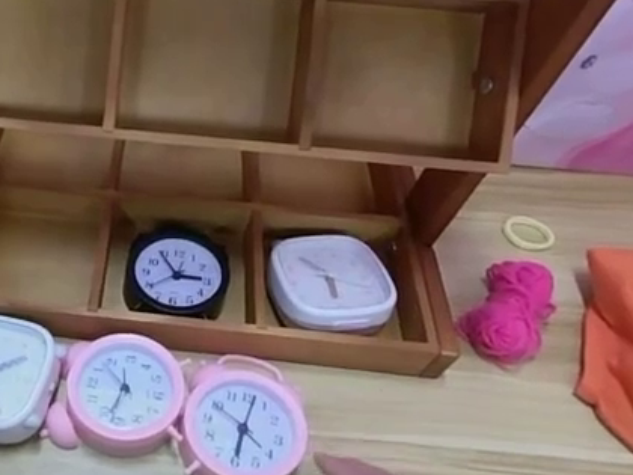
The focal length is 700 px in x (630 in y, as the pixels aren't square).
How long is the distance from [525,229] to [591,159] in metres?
0.12

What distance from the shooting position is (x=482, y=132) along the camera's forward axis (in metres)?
0.54

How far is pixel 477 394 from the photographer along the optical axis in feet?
2.14

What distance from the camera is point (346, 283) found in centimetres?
61.7

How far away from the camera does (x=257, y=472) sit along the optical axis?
0.52 metres

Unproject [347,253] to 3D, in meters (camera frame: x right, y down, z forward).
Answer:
(0.025, 0.014, 0.643)

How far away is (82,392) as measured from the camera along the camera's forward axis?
1.676 feet

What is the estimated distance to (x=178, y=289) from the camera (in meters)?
0.58

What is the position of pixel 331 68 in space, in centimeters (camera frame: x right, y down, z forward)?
(1.3, -13.5, 52.2)

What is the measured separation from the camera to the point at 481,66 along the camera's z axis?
1.765 ft

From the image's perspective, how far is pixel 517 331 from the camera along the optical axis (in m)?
0.64

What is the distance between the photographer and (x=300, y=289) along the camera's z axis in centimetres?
60.2

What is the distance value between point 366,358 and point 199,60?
0.934ft

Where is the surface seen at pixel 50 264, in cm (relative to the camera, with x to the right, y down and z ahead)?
(-22.5, 3.1, 58.8)
